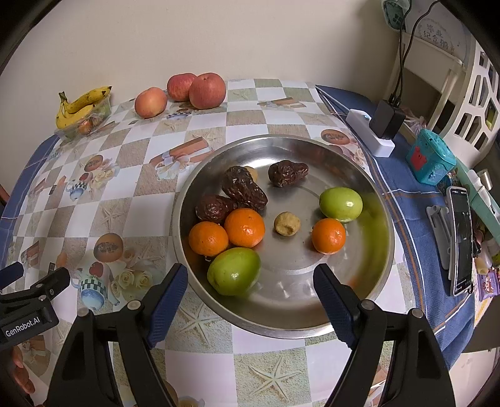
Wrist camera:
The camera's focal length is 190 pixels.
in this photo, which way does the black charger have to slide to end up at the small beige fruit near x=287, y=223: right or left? left
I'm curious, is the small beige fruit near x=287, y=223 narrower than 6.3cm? yes
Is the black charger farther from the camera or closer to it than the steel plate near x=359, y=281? farther
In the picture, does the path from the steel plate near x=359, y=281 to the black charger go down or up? up
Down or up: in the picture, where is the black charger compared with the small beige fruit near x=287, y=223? up
